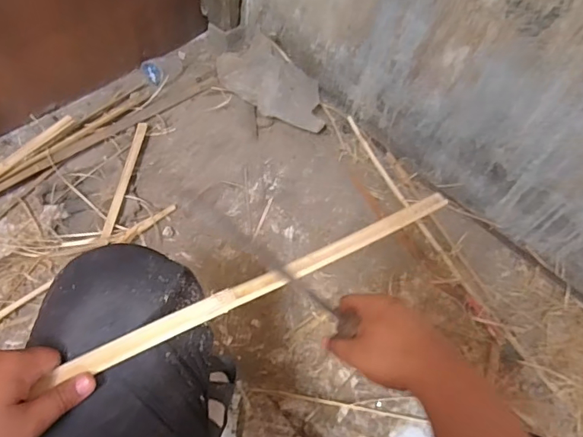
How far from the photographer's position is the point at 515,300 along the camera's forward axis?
37.03 inches

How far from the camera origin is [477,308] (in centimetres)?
91.4

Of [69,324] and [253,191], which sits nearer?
[69,324]

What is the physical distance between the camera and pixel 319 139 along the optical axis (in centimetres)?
112.2

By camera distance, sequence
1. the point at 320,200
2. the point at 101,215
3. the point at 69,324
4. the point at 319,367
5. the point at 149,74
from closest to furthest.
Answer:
the point at 69,324 < the point at 319,367 < the point at 101,215 < the point at 320,200 < the point at 149,74

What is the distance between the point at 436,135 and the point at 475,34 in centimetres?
22.7

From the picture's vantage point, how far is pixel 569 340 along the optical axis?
0.899m

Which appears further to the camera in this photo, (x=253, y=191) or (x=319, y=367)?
(x=253, y=191)

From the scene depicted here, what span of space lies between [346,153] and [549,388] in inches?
23.59

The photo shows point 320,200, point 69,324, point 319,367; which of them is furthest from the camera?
point 320,200

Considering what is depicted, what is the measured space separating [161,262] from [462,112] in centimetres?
69.8

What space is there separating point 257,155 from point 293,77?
0.234 meters

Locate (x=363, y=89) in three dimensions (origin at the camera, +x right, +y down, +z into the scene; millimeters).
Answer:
(161, -289, 1070)

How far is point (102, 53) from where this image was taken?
107.8 centimetres

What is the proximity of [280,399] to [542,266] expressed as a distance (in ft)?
1.888

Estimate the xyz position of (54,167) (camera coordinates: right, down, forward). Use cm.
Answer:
(-50.6, -10.9, 97.1)

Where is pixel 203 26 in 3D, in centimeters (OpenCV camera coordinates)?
(-24.2, -52.5, 127.2)

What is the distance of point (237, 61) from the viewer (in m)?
1.191

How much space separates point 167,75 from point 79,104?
0.726ft

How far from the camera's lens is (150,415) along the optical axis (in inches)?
15.83

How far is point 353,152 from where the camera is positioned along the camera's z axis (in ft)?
3.617

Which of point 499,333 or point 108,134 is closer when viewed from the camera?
point 499,333

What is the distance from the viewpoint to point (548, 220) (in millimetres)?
933
